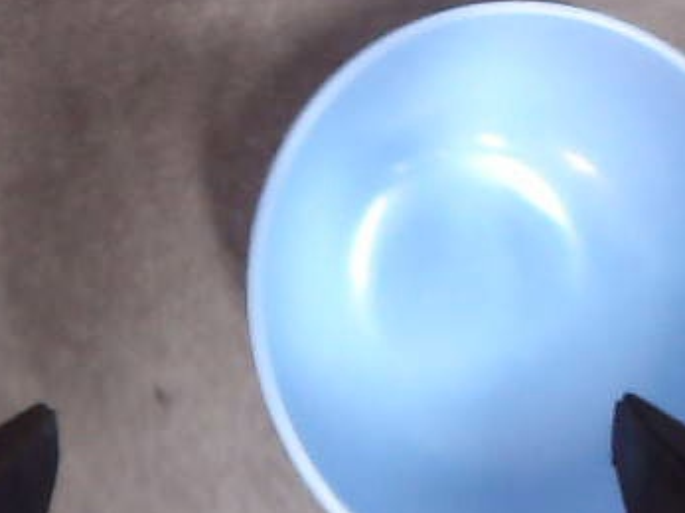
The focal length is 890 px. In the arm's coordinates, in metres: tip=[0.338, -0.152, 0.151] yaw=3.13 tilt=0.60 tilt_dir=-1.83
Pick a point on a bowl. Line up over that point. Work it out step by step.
Bowl: at (535, 308)
Where the gripper would land: (291, 421)
Gap right in the picture ≈ 0.074 m
Gap up in the picture ≈ 0.030 m
Picture right, in the arm's axes = (cos(yaw), sin(yaw)) = (cos(3.13), sin(3.13)) = (-1.000, 0.012)
Picture up, in the arm's axes = (-sin(yaw), cos(yaw)) = (-0.012, -1.000)
Move = gap right × picture right + gap up × picture up = 0.074 × (-1.000, 0.012) + 0.030 × (-0.012, -1.000) = (-0.074, -0.029) m
New position = tip + move = (0.338, -0.152) + (-0.074, -0.029) = (0.264, -0.181) m
Length of the move = √((-0.074)² + (-0.029)²) = 0.079 m
Lined up before the move (within 0.02 m)? 0.079 ≥ 0.02, so no
